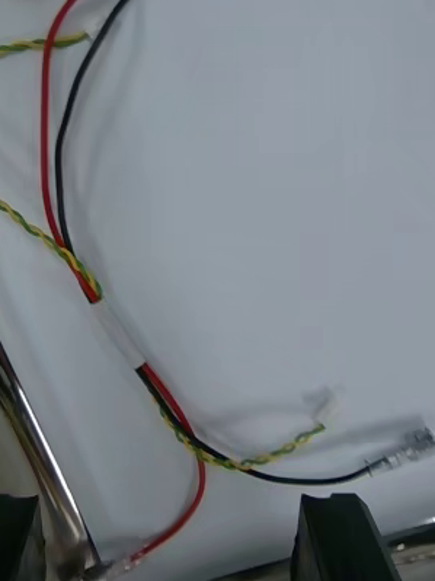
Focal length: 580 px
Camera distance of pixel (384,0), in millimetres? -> 145
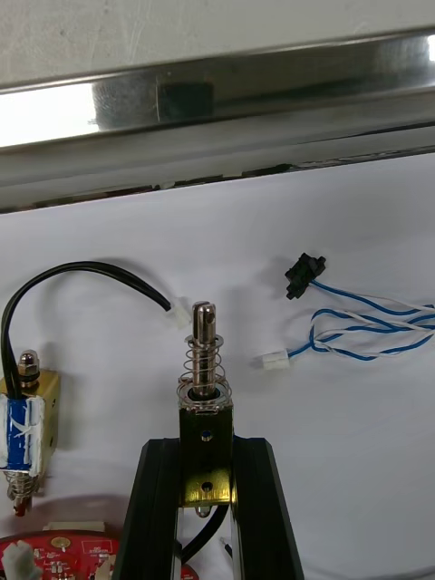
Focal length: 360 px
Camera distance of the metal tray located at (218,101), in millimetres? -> 68
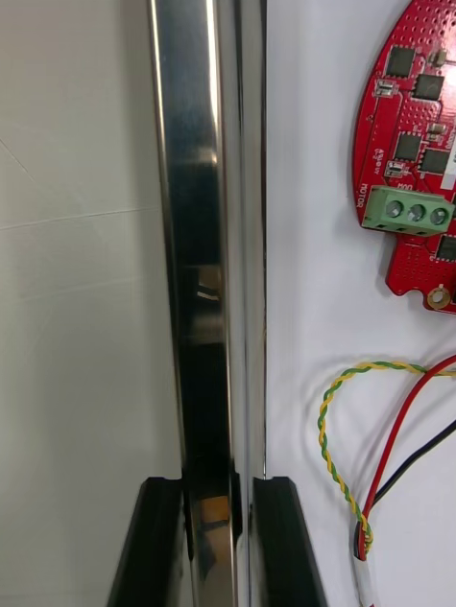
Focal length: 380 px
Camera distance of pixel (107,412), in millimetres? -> 115
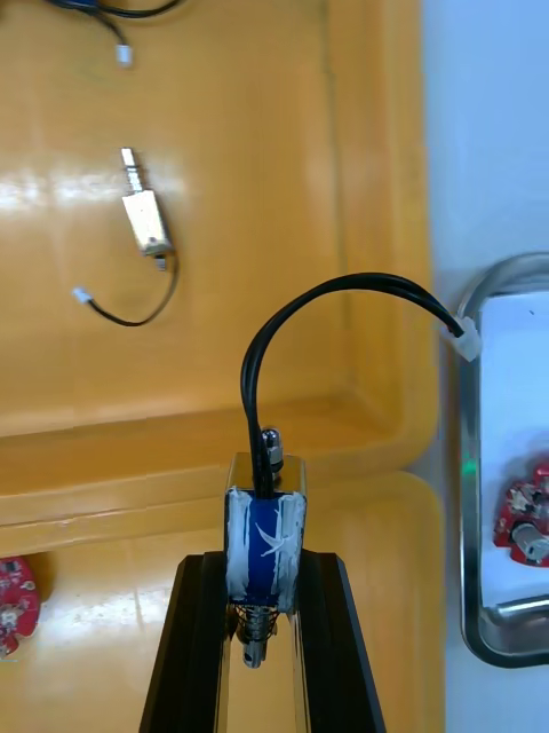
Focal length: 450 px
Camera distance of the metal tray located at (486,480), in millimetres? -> 285
